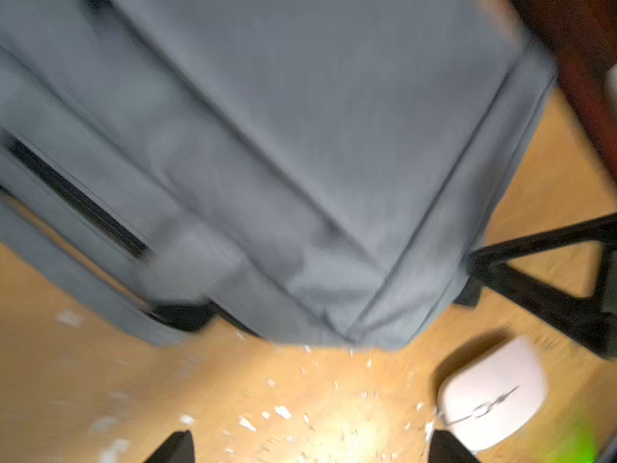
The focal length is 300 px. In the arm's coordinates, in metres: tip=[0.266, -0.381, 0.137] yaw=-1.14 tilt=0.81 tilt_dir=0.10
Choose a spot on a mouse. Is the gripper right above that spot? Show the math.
Mouse: at (492, 396)
Going straight down, the gripper lands at: (238, 401)
Error right in the picture ≈ 0.191 m
Error up in the picture ≈ -0.002 m
Picture right, in the arm's axes = (cos(yaw), sin(yaw)) = (cos(-1.14), sin(-1.14)) = (0.418, -0.909)
Picture up, in the arm's axes = (-sin(yaw), cos(yaw)) = (0.909, 0.418)
Move = error right · picture right + error up · picture up = 0.191 · (0.418, -0.909) + (-0.002) · (0.909, 0.418) = (0.078, -0.174) m
Goal = tip + move = (0.266, -0.381) + (0.078, -0.174) = (0.344, -0.555) m
Distance to move = √(0.078² + (-0.174)²) = 0.191 m
Lined up (within 0.02 m)? 0.191 ≥ 0.02, so no
